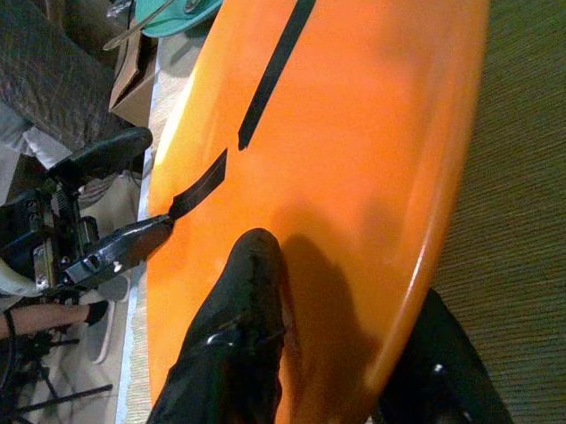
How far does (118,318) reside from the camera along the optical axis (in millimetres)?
1095

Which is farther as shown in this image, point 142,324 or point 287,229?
point 142,324

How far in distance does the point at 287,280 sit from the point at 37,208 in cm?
21.0

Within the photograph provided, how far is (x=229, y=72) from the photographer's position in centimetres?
19.1

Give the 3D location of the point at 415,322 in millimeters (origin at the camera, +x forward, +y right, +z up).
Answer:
(60, 22, -19)

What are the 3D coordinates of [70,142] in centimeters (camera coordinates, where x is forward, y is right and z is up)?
(85.2, -50.7, 16.6)

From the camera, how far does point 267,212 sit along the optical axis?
11.7 cm

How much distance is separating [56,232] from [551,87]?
0.860 feet

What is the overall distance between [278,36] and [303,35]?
0.02m

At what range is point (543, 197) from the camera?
106mm

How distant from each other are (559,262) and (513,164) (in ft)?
0.11

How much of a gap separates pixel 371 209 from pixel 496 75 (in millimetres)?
90

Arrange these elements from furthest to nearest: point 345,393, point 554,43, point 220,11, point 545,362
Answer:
point 220,11
point 554,43
point 545,362
point 345,393

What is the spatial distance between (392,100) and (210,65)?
0.550 ft

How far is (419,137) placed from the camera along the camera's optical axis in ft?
0.22

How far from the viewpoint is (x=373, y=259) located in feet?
0.23

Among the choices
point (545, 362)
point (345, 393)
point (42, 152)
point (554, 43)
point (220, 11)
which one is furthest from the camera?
point (42, 152)

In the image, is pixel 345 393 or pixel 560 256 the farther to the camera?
pixel 560 256

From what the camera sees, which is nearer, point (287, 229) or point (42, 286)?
point (287, 229)

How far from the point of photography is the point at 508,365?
0.325 ft

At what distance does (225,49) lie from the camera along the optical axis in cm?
20.1

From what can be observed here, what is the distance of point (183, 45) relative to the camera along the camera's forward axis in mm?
301

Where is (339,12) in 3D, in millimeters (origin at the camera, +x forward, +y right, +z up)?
(105, 17, 59)
